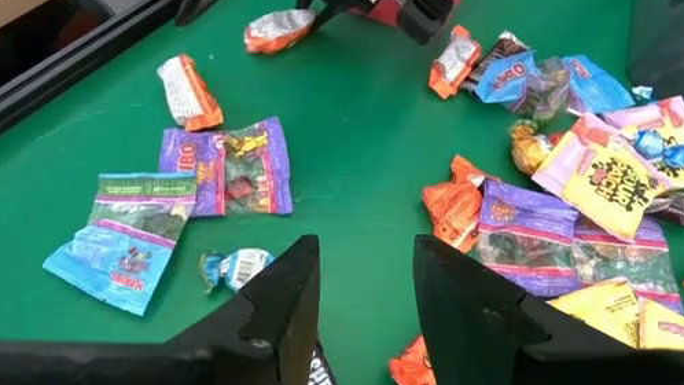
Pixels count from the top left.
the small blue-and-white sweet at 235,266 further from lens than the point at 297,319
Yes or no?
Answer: yes
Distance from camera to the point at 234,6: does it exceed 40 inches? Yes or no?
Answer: no
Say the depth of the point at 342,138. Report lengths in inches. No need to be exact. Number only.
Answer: 14
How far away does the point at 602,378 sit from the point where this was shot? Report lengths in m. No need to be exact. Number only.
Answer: 0.04
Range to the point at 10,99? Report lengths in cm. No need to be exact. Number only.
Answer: 31
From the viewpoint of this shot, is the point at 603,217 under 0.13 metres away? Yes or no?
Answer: no
